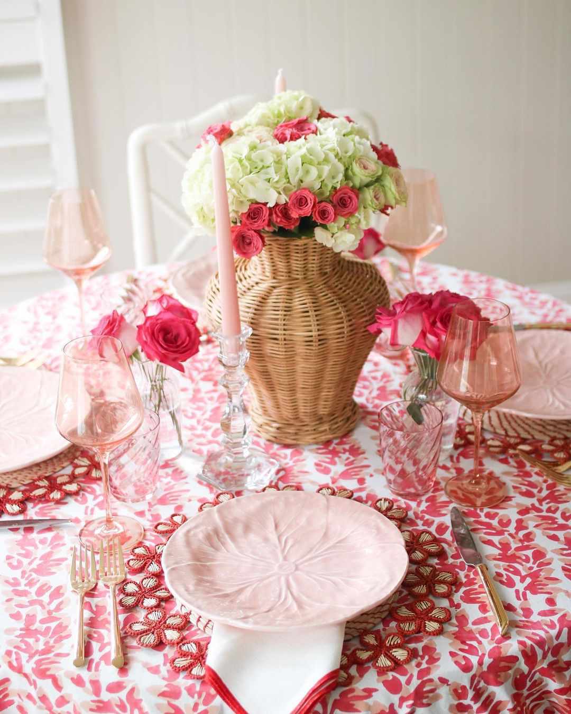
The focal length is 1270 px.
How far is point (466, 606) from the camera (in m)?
1.40
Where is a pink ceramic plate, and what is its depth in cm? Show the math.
Location: (285, 560)
Opposite edges: (163, 566), (407, 555)
Apparent span = √((407 − 163)² + (566 − 555)²) = 244 px
Physical span ≈ 27.7 cm
Depth = focal length × physical span / apparent span = 1270 × 27.7 / 244 = 144.2 cm
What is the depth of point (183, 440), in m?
1.77
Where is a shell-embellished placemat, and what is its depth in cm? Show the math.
Location: (370, 641)
Opposite edges: (119, 601), (450, 595)
Apparent span = √((450 − 119)² + (601 − 595)²) = 331 px
Physical span ≈ 36.2 cm
Depth = focal length × physical span / apparent span = 1270 × 36.2 / 331 = 138.9 cm
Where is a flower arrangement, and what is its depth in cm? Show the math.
Location: (295, 175)
Opposite edges: (186, 173), (403, 179)
Apparent span = √((403 − 186)² + (179 − 173)²) = 217 px
Physical span ≈ 27.1 cm
Depth = focal length × physical span / apparent span = 1270 × 27.1 / 217 = 158.6 cm
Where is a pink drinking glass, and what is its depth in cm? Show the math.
Location: (479, 383)
Opposite edges: (475, 506), (481, 298)
Apparent span = √((481 − 475)² + (506 − 298)²) = 208 px
Physical span ≈ 25.2 cm
Depth = focal length × physical span / apparent span = 1270 × 25.2 / 208 = 153.9 cm
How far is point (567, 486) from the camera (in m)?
1.61
